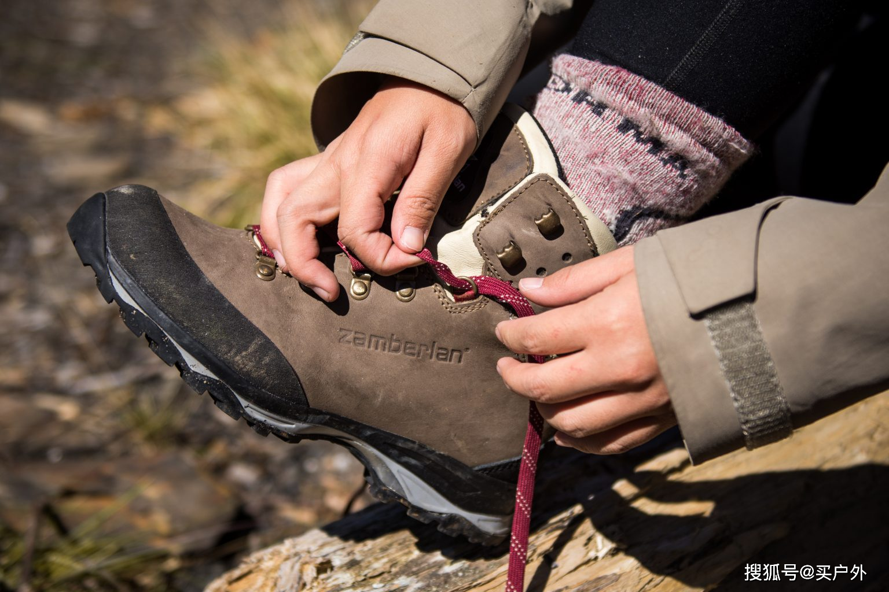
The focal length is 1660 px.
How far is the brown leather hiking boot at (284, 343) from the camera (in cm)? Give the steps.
Edges: (73, 247), (614, 247)
Real size ≈ 27.1 cm
Size in pixels = 614 - 73 = 541 px
Distance from the camera = focal length * real size / size in pixels = 1660 * 27.1 / 541 = 83.2 cm
